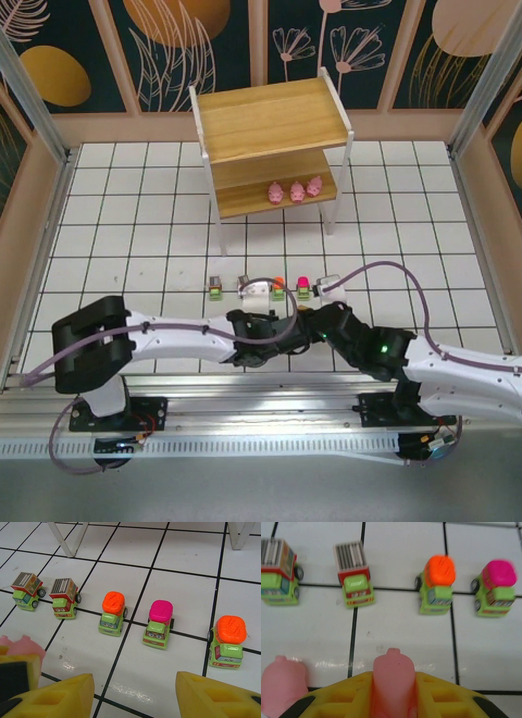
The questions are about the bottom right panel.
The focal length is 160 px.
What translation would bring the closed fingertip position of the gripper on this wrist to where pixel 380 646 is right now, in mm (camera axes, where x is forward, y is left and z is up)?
(61, 11, 10)

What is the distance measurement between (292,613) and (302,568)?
5.1cm

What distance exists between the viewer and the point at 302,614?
158mm

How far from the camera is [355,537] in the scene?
0.615 ft

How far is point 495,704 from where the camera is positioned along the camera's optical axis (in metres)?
0.15

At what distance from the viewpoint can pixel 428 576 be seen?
0.15 metres

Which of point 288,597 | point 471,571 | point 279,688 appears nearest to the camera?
point 279,688

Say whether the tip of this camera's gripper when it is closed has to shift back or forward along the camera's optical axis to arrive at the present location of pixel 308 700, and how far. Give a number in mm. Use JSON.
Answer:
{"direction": "back", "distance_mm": 32}

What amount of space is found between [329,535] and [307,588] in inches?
2.75

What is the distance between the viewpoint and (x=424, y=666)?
15.2cm

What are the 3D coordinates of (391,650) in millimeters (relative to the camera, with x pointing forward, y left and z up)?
(91, -1, -17)

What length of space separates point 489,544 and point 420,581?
11.4cm

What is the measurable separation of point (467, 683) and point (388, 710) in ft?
0.34

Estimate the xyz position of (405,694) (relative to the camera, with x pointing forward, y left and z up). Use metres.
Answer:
(0.077, -0.007, -0.035)

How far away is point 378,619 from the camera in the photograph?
16.2 cm

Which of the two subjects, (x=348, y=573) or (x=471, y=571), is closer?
(x=348, y=573)

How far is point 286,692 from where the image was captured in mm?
117

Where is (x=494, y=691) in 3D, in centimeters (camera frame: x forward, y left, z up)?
(15.0, -9.8, -6.6)

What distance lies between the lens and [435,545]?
0.19 m

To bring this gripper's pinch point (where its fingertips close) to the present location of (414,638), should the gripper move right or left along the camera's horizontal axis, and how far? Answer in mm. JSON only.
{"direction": "right", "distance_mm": 22}

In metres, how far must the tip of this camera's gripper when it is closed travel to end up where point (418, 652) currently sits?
0.07

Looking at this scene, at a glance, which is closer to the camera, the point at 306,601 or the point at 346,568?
the point at 346,568

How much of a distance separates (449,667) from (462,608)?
0.06 m

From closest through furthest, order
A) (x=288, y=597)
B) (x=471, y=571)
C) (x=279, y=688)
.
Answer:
(x=279, y=688) < (x=288, y=597) < (x=471, y=571)

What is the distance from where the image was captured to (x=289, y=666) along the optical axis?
0.411ft

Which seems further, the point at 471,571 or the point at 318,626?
the point at 471,571

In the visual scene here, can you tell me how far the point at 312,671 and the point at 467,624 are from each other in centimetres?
15.8
